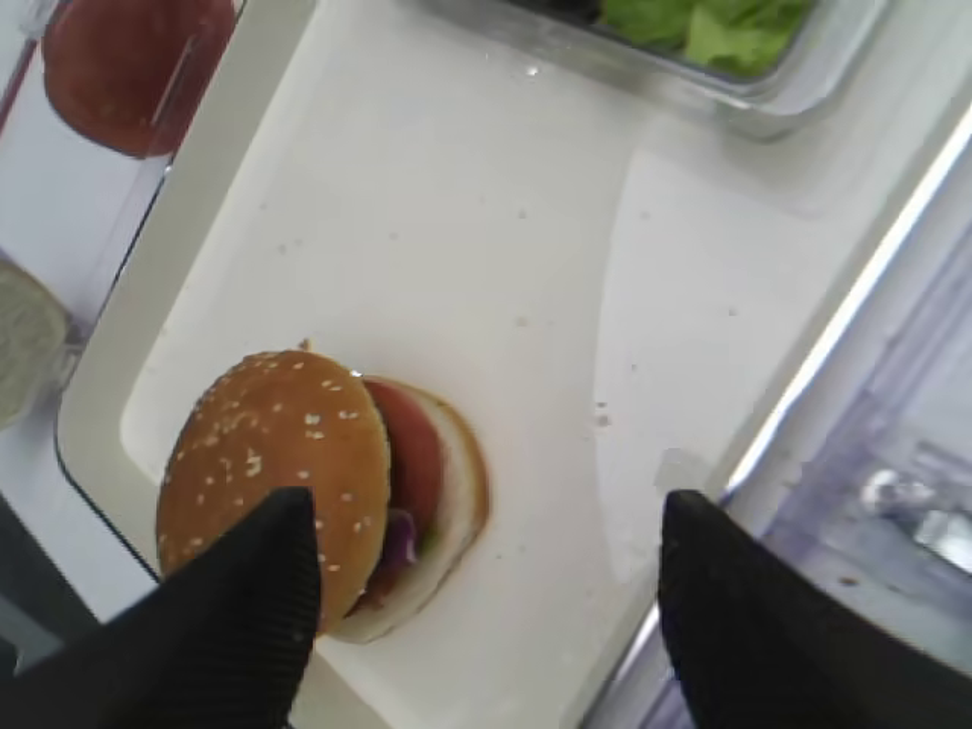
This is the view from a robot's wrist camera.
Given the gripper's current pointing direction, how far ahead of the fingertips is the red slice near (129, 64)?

20.9 centimetres more.

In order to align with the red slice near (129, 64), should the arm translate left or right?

Left, no doubt.

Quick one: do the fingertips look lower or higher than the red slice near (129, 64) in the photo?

In the photo, the fingertips appear lower than the red slice near (129, 64).

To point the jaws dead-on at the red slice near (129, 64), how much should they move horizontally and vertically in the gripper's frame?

It's 13.7 centimetres left and 6.8 centimetres up in the gripper's frame.

